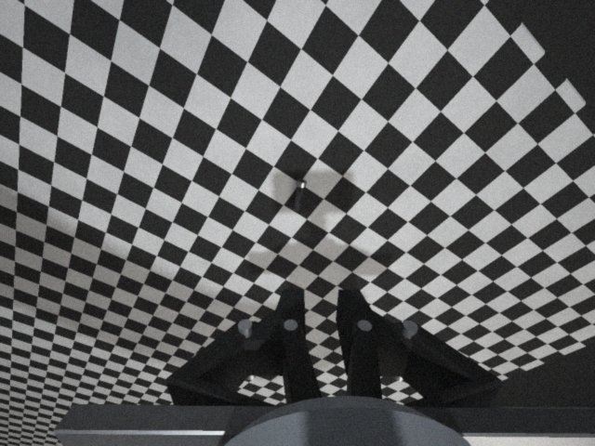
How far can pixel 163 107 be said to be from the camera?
19.4 centimetres

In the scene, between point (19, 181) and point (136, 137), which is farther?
point (19, 181)

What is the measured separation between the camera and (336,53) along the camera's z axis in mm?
171

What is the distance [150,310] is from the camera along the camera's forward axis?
13.13 inches

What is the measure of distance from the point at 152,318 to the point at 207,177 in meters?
0.24

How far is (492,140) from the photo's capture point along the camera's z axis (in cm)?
19.9

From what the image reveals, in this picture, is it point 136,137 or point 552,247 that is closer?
point 136,137

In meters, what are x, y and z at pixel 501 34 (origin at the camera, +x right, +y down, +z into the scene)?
(0.137, -0.126, 0.162)

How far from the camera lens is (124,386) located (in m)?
0.46

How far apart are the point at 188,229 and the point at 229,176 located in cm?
8.0

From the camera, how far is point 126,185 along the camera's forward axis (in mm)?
233

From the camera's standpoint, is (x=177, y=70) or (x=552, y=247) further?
(x=552, y=247)

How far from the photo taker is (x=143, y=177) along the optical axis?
22.8 cm

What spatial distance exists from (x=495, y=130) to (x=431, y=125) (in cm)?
5.2

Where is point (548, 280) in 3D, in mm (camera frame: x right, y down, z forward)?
(287, 65, 277)

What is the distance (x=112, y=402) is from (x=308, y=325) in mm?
484

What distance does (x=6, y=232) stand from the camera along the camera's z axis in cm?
26.9

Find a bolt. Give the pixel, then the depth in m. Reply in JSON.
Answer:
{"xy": [299, 193], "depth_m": 0.222}
